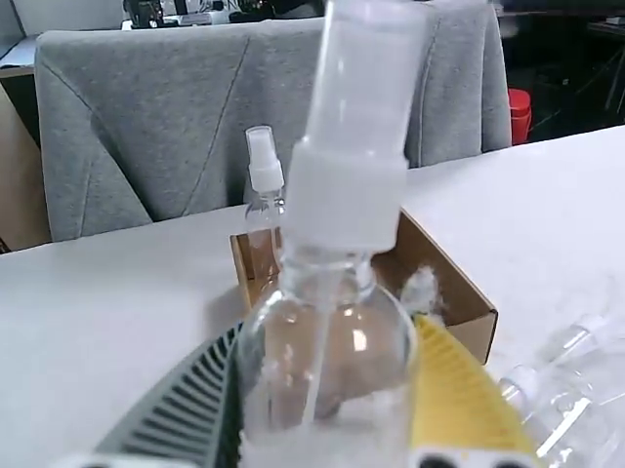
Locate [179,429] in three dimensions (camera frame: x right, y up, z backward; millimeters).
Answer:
(-24, -35, -80)

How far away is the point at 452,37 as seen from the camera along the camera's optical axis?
49.1 centimetres

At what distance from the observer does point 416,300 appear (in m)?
0.344

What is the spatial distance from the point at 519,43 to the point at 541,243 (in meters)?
1.832

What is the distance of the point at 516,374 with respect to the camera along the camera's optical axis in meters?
0.291

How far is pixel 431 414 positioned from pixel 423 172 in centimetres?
48.4

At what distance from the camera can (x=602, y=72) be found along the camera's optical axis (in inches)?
67.25

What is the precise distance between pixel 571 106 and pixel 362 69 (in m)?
2.172

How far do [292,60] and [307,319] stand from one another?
0.416 meters

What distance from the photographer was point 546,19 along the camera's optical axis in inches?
72.04

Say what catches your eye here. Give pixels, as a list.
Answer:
- clear bottle (322, 361)

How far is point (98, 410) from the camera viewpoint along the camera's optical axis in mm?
303

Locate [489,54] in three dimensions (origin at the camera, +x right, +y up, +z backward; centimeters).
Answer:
(20.4, 21.1, -51.2)

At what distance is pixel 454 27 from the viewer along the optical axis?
48.6cm

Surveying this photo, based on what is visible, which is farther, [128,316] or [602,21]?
[602,21]

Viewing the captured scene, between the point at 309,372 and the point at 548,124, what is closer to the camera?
the point at 309,372

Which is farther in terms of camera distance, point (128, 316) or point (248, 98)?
point (248, 98)

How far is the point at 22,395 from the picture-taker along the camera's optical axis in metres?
0.321
